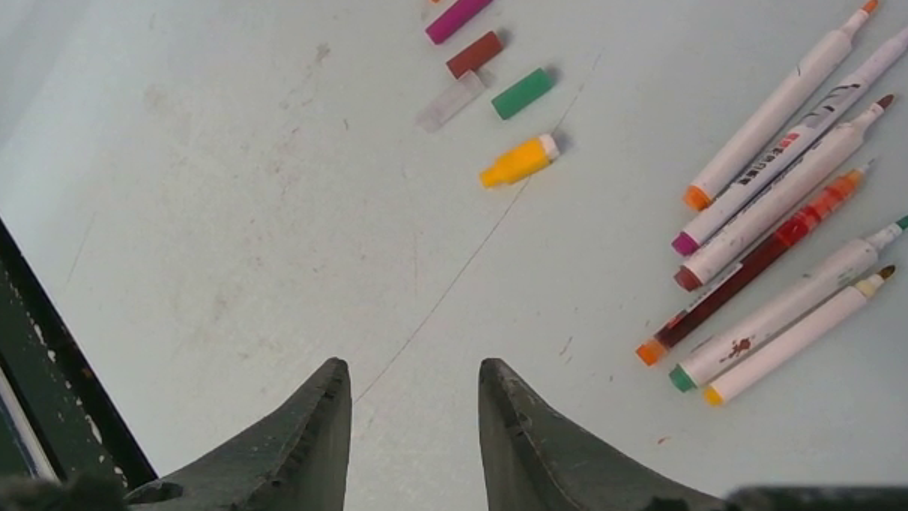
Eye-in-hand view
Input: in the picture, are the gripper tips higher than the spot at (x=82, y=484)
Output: Yes.
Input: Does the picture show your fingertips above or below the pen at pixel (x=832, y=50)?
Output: Below.
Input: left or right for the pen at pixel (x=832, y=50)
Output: Right.
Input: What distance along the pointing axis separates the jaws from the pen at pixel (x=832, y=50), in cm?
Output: Approximately 17 centimetres.
